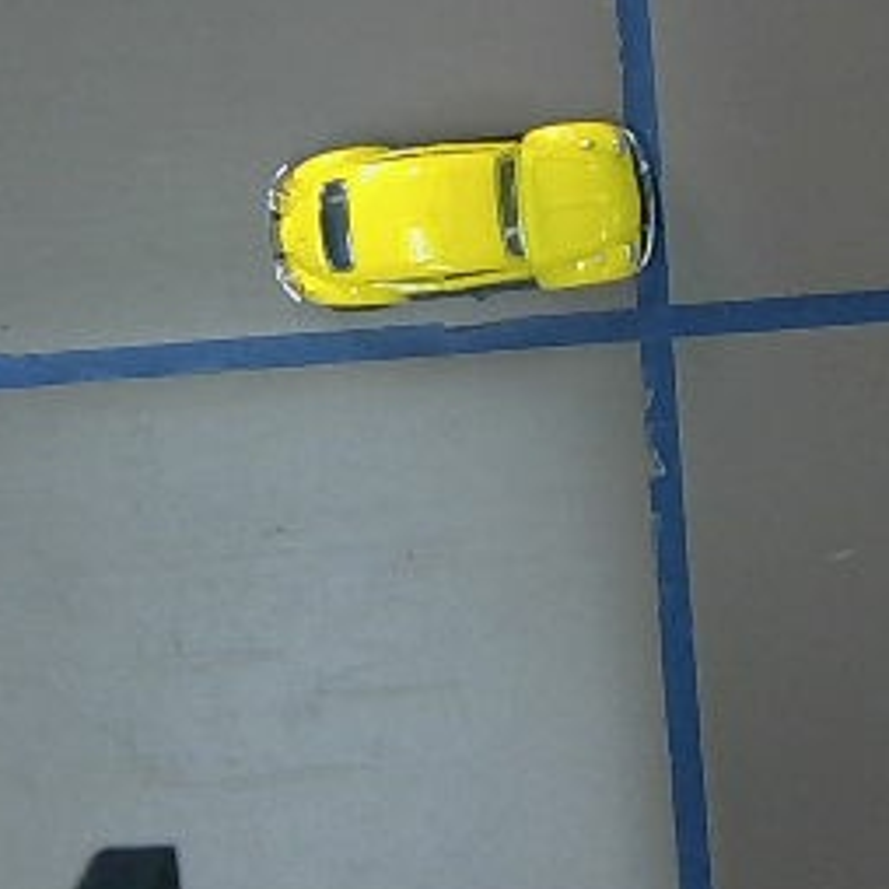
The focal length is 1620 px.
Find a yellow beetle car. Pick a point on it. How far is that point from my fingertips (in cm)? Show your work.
Where the fingertips would meet: at (663, 886), depth ≈ 16.0 cm
Yellow beetle car: at (376, 225), depth ≈ 45.3 cm
Forward = object depth - fingertip depth = 45.3 - 16.0 = 29.3 cm
Right of the fingertips ≈ -5.8 cm
Down from the fingertips ≈ -7.9 cm
Straight-line distance = √(forward² + right² + down²) = √(29.3² + (-5.8)² + (-7.9)²) = 30.9 cm
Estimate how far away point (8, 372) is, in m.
0.49
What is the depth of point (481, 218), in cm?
45.4
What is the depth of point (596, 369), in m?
0.49
